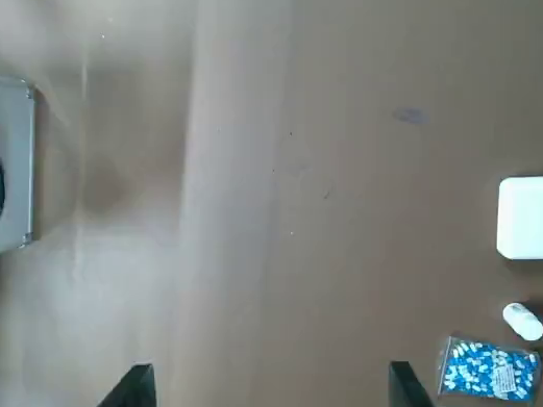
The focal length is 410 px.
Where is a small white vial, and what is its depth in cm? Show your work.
Pixel: (519, 318)
Opposite edges: (507, 305), (539, 337)
Apparent size = √((539 - 507)² + (337 - 305)²) = 45 px
Actual size ≈ 6.0 cm
Distance from the camera = focal length × actual size / apparent size = 410 × 6.0 / 45 = 54.7 cm
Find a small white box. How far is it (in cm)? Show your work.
Pixel: (531, 205)
Opposite edges: (532, 177), (532, 258)
Apparent size = 258 - 177 = 81 px
Actual size ≈ 10.6 cm
Distance from the camera = focal length × actual size / apparent size = 410 × 10.6 / 81 = 53.7 cm
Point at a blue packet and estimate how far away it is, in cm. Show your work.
Pixel: (477, 369)
Opposite edges: (442, 364), (540, 378)
Apparent size = √((540 - 442)² + (378 - 364)²) = 99 px
Actual size ≈ 14.2 cm
Distance from the camera = focal length × actual size / apparent size = 410 × 14.2 / 99 = 58.8 cm
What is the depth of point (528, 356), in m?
0.58
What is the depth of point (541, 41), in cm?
51.0
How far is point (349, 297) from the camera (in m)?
0.60
